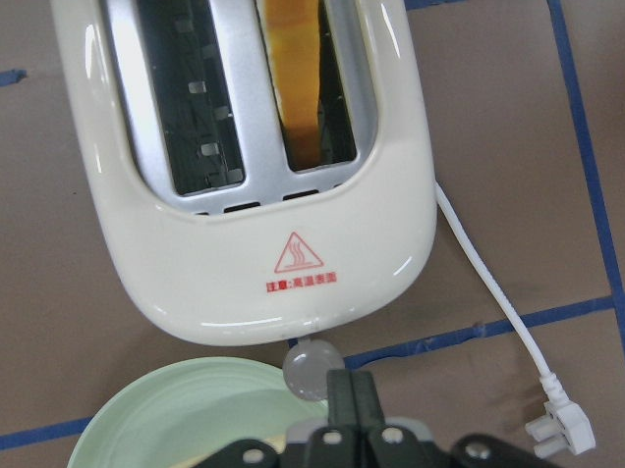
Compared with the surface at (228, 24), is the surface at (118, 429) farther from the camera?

yes

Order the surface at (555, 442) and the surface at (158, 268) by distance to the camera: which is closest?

the surface at (158, 268)

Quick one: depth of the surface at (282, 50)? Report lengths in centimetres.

approx. 16.1 centimeters

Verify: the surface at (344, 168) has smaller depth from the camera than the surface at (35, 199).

yes

